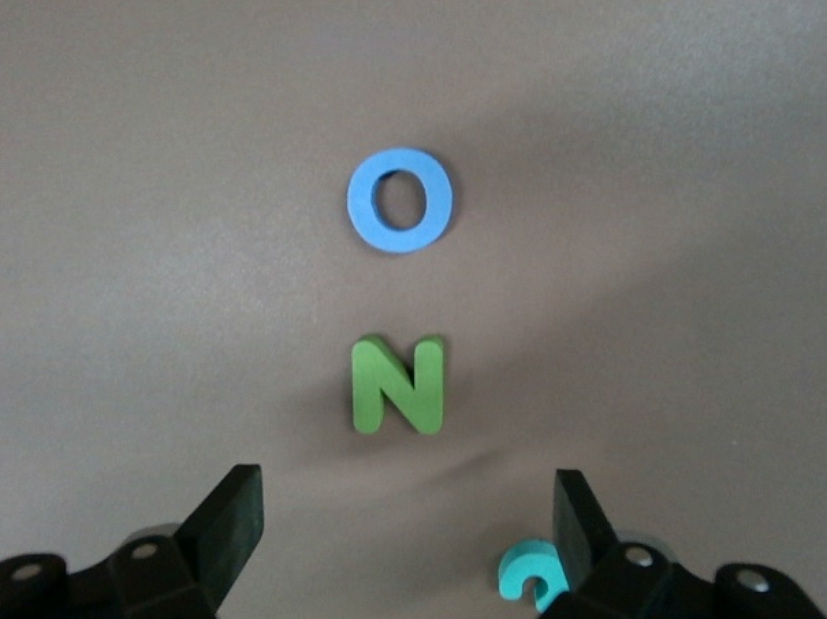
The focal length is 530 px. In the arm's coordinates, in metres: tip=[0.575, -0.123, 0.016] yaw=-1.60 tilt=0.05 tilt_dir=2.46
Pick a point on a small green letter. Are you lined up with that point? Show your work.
Small green letter: at (380, 379)
Spot straight below the gripper: (414, 465)
Gap right in the picture ≈ -0.009 m
Gap up in the picture ≈ 0.034 m
Picture right, in the arm's axes = (cos(yaw), sin(yaw)) = (cos(-1.60), sin(-1.60)) = (-0.029, -1.000)
Picture up, in the arm's axes = (-sin(yaw), cos(yaw)) = (1.000, -0.029)
Move = gap right × picture right + gap up × picture up = -0.009 × (-0.029, -1.000) + 0.034 × (1.000, -0.029) = (0.034, 0.008) m
Target = tip + move = (0.575, -0.123) + (0.034, 0.008) = (0.609, -0.115) m
Length of the move = √(0.034² + 0.008²) = 0.035 m
Lined up (within 0.02 m)? 0.035 ≥ 0.02, so no
